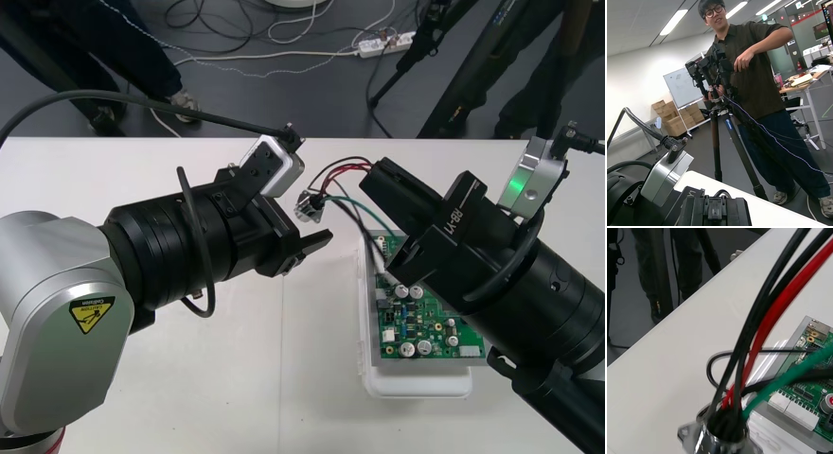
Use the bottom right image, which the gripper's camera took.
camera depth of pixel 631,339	144.6 centimetres
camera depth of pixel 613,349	140.3 centimetres
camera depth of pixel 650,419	38.3 centimetres
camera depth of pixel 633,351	47.2 centimetres
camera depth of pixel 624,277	183.3 centimetres
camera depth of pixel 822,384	26.5 centimetres
